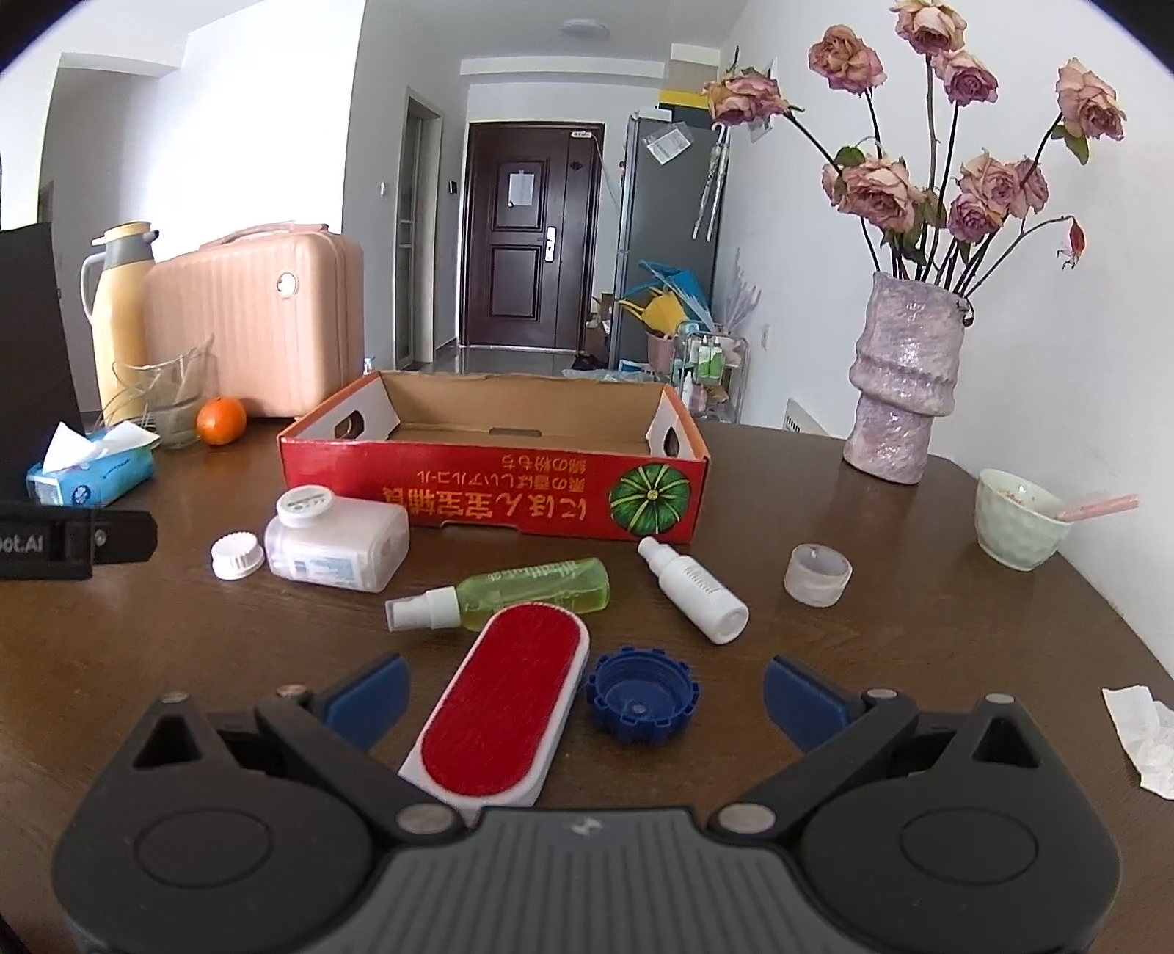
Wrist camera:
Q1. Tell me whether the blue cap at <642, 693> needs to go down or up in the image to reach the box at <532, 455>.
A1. Up.

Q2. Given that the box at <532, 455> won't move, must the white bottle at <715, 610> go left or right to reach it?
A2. Left.

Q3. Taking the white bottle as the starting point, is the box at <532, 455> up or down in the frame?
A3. Up.

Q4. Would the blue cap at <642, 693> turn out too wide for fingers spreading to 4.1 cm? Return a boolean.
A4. True

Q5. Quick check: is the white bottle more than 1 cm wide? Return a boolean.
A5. True

